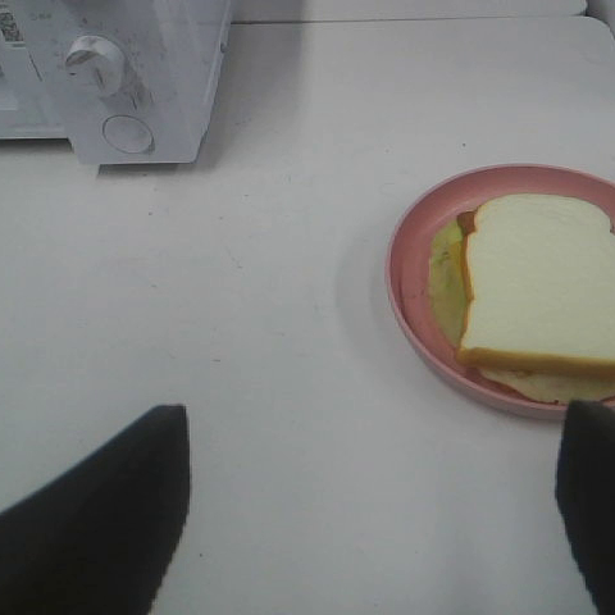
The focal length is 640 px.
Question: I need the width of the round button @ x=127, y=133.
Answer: 1.4 inches

